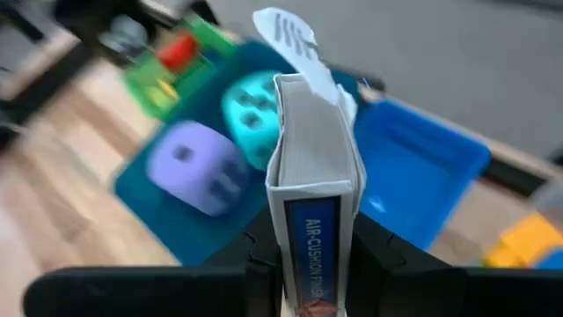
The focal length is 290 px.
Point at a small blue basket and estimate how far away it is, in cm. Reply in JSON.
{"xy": [425, 161], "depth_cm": 31.3}
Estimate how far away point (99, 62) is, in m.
0.570
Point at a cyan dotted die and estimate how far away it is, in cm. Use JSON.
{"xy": [249, 102], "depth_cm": 31.2}
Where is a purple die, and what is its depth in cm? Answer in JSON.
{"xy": [198, 168], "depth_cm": 28.6}
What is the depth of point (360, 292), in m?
0.072
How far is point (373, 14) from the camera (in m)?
1.648
